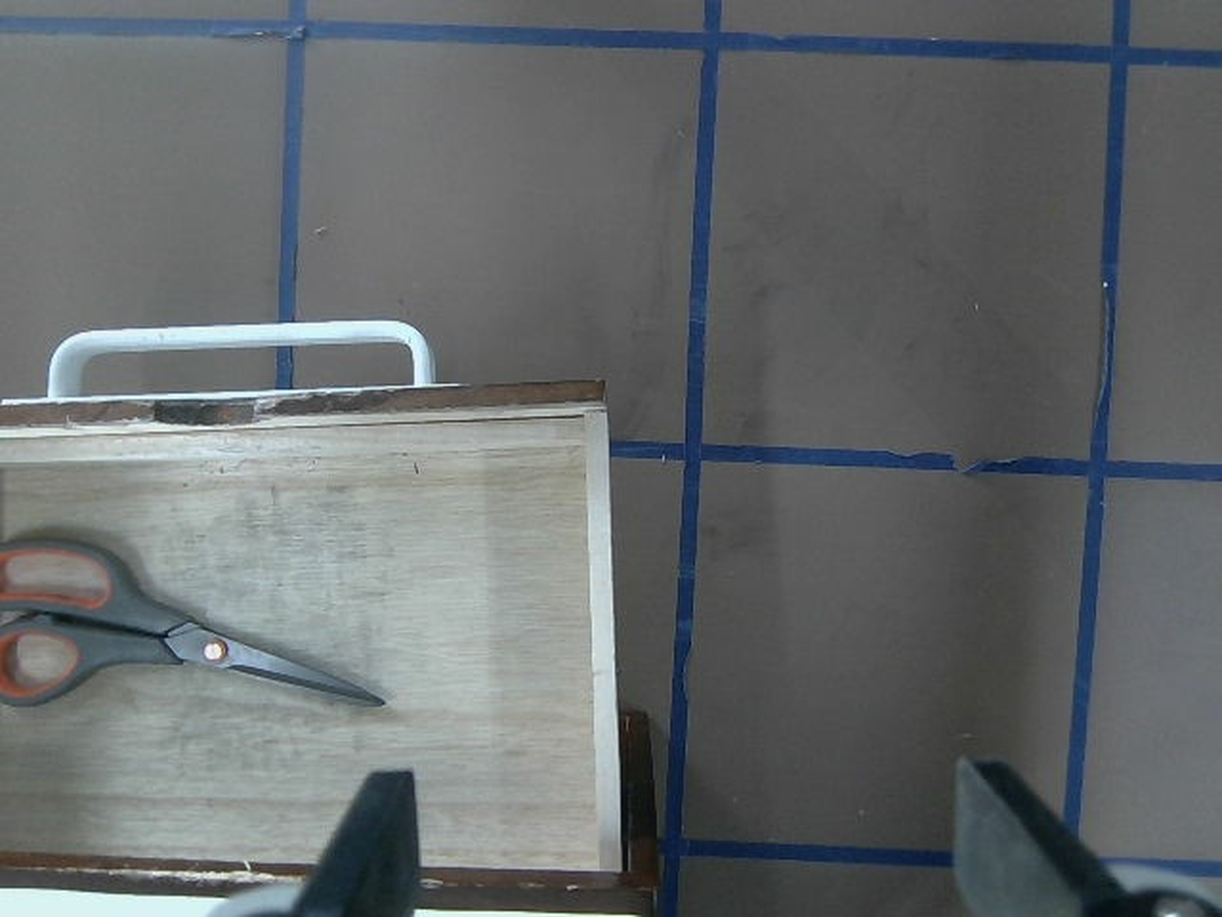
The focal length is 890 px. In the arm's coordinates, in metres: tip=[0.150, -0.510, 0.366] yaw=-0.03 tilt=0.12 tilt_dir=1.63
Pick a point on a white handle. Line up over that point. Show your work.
White handle: pixel (86, 344)
Going straight down, the gripper lands at: (648, 569)
Offset right in the picture: about -0.241 m
Offset up in the picture: about 0.117 m
Picture right, in the arm's axes = (cos(yaw), sin(yaw)) = (cos(-0.03), sin(-0.03)) = (1.000, -0.030)
Picture up, in the arm's axes = (-sin(yaw), cos(yaw)) = (0.030, 1.000)
Move = offset right * picture right + offset up * picture up = -0.241 * (1.000, -0.030) + 0.117 * (0.030, 1.000) = (-0.237, 0.124) m
Target = tip + move = (0.150, -0.510) + (-0.237, 0.124) = (-0.087, -0.386) m
Length of the move = sqrt((-0.237)^2 + 0.124^2) = 0.267 m
Lined up already (within 0.02 m)? 0.267 >= 0.02, so no
